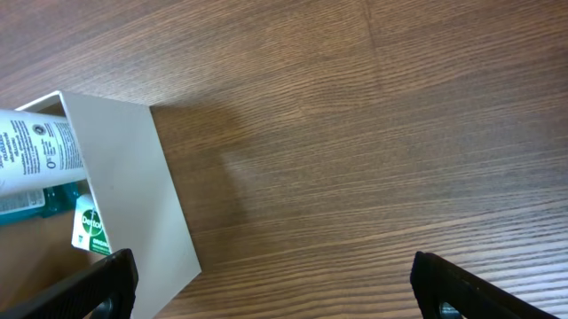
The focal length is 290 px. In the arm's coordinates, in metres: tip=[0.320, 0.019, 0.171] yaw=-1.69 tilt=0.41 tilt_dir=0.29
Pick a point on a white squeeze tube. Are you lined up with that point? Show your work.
White squeeze tube: pixel (40, 158)
Going straight down, the gripper lands at: (315, 185)
Gap right in the image ≈ -0.182 m
Gap up in the image ≈ 0.029 m
Image right, in the arm's axes = (cos(yaw), sin(yaw)) = (cos(-1.69), sin(-1.69)) = (-0.119, -0.993)
Image up, in the arm's axes = (-sin(yaw), cos(yaw)) = (0.993, -0.119)
Move = gap right · image right + gap up · image up = -0.182 · (-0.119, -0.993) + 0.029 · (0.993, -0.119) = (0.050, 0.177) m
Goal = tip + move = (0.320, 0.019) + (0.050, 0.177) = (0.370, 0.196) m
Distance to move = √(0.050² + 0.177²) = 0.184 m
Lined up (within 0.02 m)? 0.184 ≥ 0.02, so no
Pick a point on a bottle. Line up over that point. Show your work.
Bottle: pixel (46, 202)
Going straight down, the gripper lands at: (315, 185)
Gap right in the image ≈ -0.271 m
Gap up in the image ≈ -0.021 m
Image right, in the arm's axes = (cos(yaw), sin(yaw)) = (cos(-1.69), sin(-1.69)) = (-0.119, -0.993)
Image up, in the arm's axes = (-sin(yaw), cos(yaw)) = (0.993, -0.119)
Move = gap right · image right + gap up · image up = -0.271 · (-0.119, -0.993) + (-0.021) · (0.993, -0.119) = (0.011, 0.272) m
Goal = tip + move = (0.320, 0.019) + (0.011, 0.272) = (0.331, 0.291) m
Distance to move = √(0.011² + 0.272²) = 0.272 m
Lined up already (within 0.02 m)? 0.272 ≥ 0.02, so no
